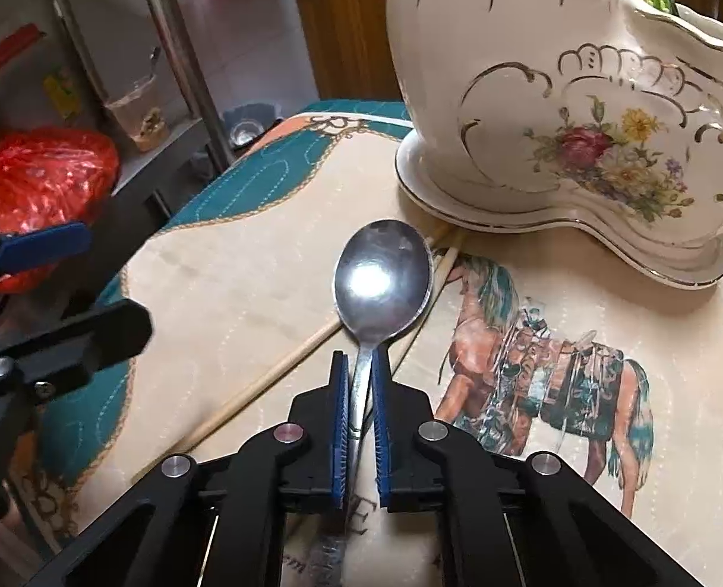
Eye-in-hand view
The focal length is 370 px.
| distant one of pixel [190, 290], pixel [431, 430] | Pixel [190, 290]. |
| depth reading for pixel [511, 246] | 6.3 inches. |
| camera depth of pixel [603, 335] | 5.0 inches. |
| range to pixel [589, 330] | 5.1 inches. |
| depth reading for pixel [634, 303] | 5.2 inches. |
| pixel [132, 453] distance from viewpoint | 5.0 inches. |
